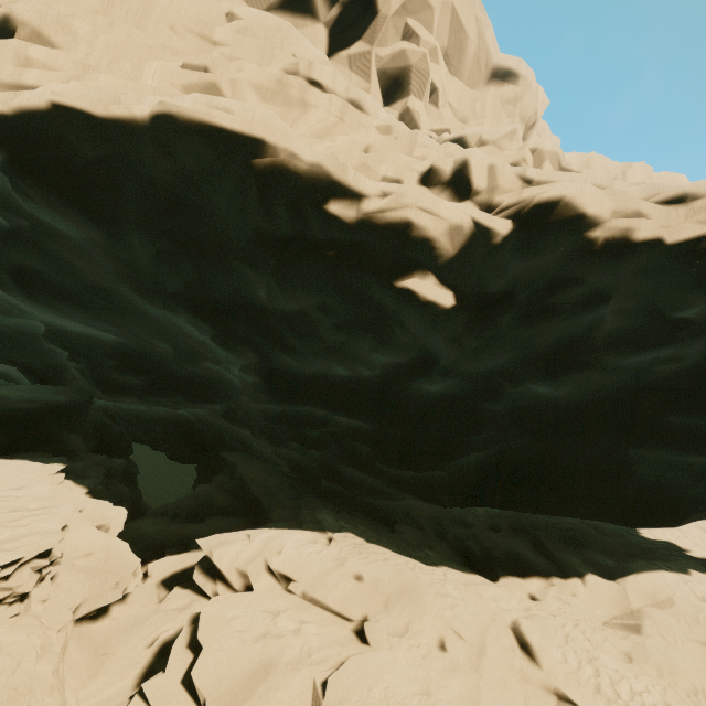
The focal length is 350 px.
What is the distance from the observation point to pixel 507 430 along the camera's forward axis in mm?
10117

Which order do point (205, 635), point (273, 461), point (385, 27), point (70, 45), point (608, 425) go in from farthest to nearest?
point (385, 27) → point (273, 461) → point (608, 425) → point (70, 45) → point (205, 635)

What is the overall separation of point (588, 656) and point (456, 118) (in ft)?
79.3

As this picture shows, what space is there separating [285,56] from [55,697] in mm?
14583

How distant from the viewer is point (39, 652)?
4.21 metres

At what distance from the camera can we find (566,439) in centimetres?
1033

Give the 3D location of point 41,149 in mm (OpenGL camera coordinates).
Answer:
(-5369, 3507, -6082)

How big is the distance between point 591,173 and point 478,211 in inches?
299

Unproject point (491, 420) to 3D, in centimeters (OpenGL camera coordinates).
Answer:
(375, -184, -956)

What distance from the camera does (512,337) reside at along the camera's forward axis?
841 cm

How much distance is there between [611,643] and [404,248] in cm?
852

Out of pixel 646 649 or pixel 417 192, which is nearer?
pixel 417 192

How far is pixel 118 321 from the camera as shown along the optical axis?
32.0 feet

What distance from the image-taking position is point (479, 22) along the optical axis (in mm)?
20797

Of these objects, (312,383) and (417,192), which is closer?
(417,192)

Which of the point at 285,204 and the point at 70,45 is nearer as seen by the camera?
the point at 285,204

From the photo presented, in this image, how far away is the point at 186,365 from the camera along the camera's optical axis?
11477 millimetres

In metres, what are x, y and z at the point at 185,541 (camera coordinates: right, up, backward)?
(-4.70, -5.29, -9.92)

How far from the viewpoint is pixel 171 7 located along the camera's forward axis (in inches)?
384

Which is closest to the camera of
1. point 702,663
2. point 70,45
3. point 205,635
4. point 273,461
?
point 205,635

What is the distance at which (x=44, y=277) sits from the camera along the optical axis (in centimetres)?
850

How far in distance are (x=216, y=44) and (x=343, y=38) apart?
9.64 meters

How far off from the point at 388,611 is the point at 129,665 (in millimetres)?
4502
